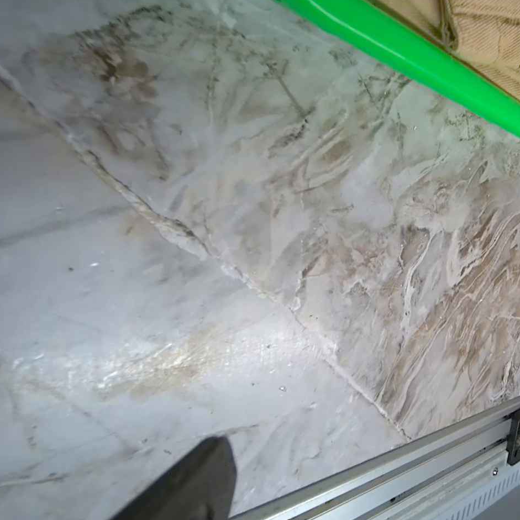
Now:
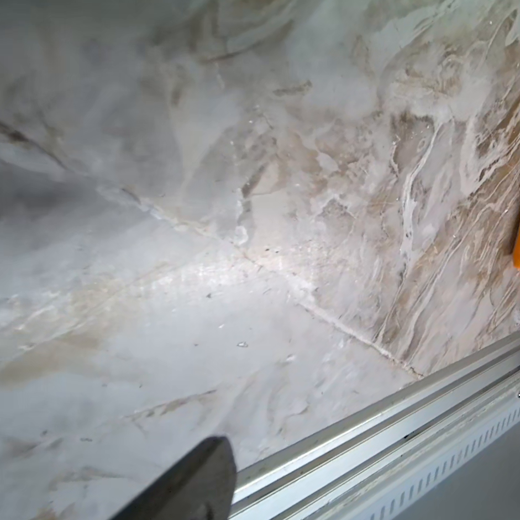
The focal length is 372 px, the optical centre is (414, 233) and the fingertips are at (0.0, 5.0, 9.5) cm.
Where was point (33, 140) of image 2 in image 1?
[197, 236]
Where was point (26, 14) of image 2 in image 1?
[213, 168]
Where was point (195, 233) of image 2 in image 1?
[269, 300]
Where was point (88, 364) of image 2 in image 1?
[184, 390]
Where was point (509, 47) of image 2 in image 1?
[482, 184]
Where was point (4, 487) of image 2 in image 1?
[108, 483]
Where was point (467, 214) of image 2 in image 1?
[451, 300]
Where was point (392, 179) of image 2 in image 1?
[398, 271]
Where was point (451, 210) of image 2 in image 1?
[439, 296]
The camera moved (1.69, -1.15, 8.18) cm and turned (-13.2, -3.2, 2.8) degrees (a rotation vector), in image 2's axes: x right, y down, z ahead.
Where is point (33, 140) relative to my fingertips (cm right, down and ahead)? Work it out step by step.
Match in image 1: (197, 236)
Lens distortion: small
With the camera's turn undone = (197, 236) rotated by (13.2, 3.2, -2.8) degrees = (218, 160)
Parallax in x = 218 - 33 = 185 px
Pixels from centre = 218 - 414 = -196 px
Depth = (focal length × move right - pixels from centre × move ahead) / parallax = (372 × 1.69 - (-196) × 8.18) / 185 = (628.68 - (-1603.28)) / 185 = 2231.96 / 185 = 12.1 cm
Right of the camera = (x - centre x) × depth / focal length = (33 - 414) × 12.1 / 372 = -12.4 cm
Down from the camera = (y - centre y) × depth / focal length = (140 - 233) × 12.1 / 372 = -3.0 cm
Offset = (right, down, depth) - fingertips = (-12.4, -3.0, 12.1) - (0.0, 5.0, 9.5) = (-12.4, -8.0, 2.6) cm
Between the fingers? no
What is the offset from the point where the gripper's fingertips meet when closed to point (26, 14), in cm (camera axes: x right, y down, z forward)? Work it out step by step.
Match in image 1: (213, 168)
Lens distortion: small
With the camera's turn undone = (213, 168) rotated by (13.2, 3.2, -2.8) degrees = (222, 88)
Parallax in x = 222 - 26 = 196 px
Pixels from centre = 222 - 414 = -192 px
Depth = (focal length × move right - pixels from centre × move ahead) / parallax = (372 × 1.69 - (-192) × 8.18) / 196 = (628.68 - (-1570.56)) / 196 = 2199.24 / 196 = 11.2 cm
Right of the camera ≈ -11.7 cm
Down from the camera ≈ -6.2 cm
Offset = (right, down, depth) - fingertips = (-11.7, -6.2, 11.2) - (0.0, 5.0, 9.5) = (-11.7, -11.2, 1.7) cm
Between the fingers? no
